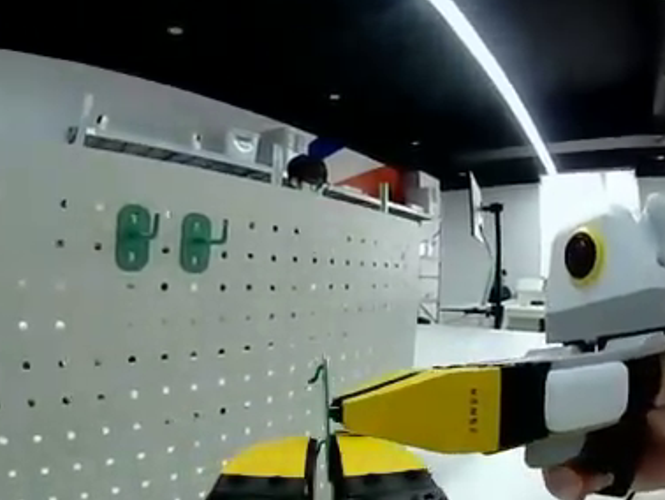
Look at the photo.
| farther target (the spot at (203, 108), the spot at (481, 117)) | The spot at (481, 117) |
| farther target (the spot at (85, 460), the spot at (630, 338)) | The spot at (85, 460) |
| farther target (the spot at (57, 175), the spot at (273, 439)) | The spot at (273, 439) |
| Euclidean distance the spot at (57, 175) to the spot at (273, 439) | 291 mm |
